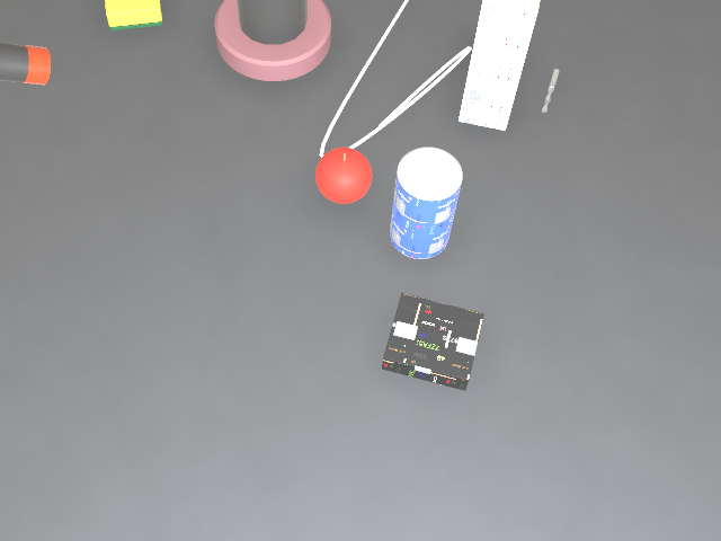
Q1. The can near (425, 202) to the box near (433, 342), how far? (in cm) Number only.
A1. 14.2

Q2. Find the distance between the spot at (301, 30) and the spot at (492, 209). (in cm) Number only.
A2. 32.0

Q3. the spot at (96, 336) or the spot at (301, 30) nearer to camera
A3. spot at (96, 336)

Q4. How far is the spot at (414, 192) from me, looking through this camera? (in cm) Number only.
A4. 96.5

